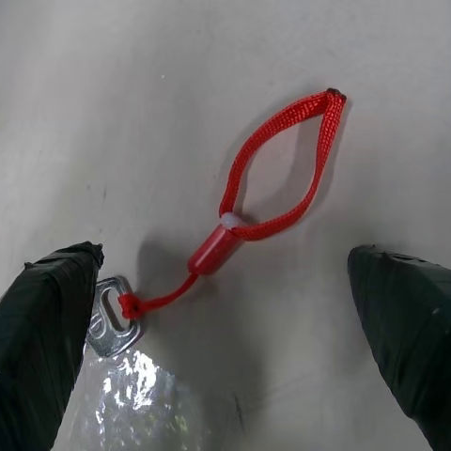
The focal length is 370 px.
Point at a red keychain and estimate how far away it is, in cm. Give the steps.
Pixel: (326, 103)
Edge pixels: (175, 299), (342, 94)
Span in pixels = sqrt((342 - 175)**2 + (299 - 94)**2) = 264 px
True span ~ 7.6 cm
Distance from the camera = focal length * true span / span in pixels = 370 * 7.6 / 264 = 10.7 cm
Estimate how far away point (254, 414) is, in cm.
9.6
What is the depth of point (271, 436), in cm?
9.5
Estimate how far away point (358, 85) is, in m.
0.11
